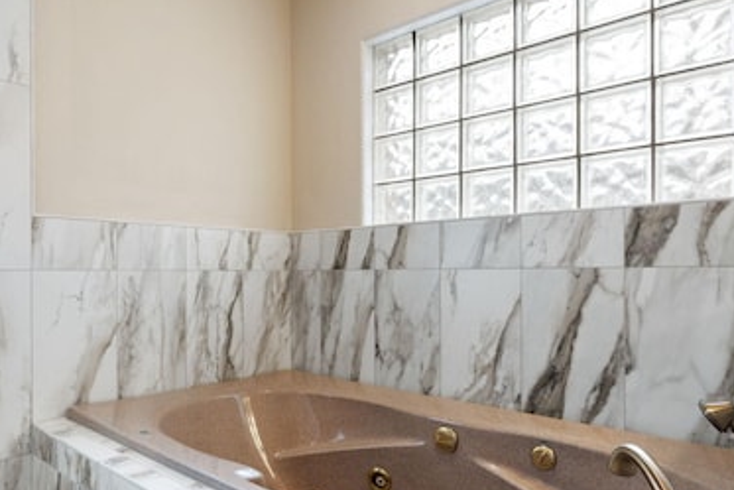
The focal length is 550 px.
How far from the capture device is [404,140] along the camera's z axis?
2463 millimetres

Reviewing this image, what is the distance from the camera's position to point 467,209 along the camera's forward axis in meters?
2.26

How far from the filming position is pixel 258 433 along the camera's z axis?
199 centimetres

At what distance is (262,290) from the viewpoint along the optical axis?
96.5 inches

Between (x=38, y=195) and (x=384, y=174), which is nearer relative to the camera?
(x=38, y=195)

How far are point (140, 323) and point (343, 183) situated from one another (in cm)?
109

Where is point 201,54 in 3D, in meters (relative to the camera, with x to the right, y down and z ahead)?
(-0.72, -0.81, 2.37)

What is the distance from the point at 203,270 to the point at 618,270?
1475mm

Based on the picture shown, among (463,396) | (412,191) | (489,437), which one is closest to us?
(489,437)

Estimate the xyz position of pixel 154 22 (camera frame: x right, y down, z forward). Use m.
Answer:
(-0.85, -0.87, 2.18)

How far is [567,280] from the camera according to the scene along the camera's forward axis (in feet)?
6.10

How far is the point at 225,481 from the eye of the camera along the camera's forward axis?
1.17 meters

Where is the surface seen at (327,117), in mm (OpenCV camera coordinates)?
(-198, -576, 2613)

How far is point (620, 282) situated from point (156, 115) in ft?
5.71

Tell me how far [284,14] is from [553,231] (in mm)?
1708

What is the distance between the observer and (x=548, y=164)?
208 centimetres

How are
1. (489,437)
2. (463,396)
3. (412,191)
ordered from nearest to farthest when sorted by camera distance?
(489,437), (463,396), (412,191)

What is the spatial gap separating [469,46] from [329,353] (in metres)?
1.35

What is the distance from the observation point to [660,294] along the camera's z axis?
1.72 metres

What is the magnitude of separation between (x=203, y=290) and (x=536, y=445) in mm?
1345

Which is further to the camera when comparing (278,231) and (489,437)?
(278,231)

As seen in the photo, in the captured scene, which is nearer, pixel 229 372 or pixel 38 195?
pixel 38 195

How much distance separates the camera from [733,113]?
5.80 feet
